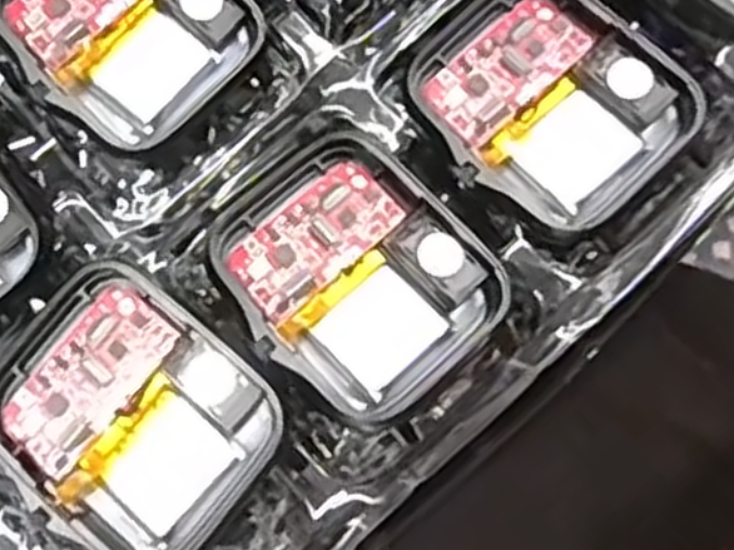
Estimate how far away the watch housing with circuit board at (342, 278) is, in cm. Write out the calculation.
Opposite edges: (252, 182), (446, 375)
True size ≈ 4.4 cm
Size in pixels = √((446 - 252)² + (375 - 182)²) = 274 px
Focal length ≈ 990 px
Distance = focal length · true size / size in pixels = 990 · 4.4 / 274 = 15.9 cm
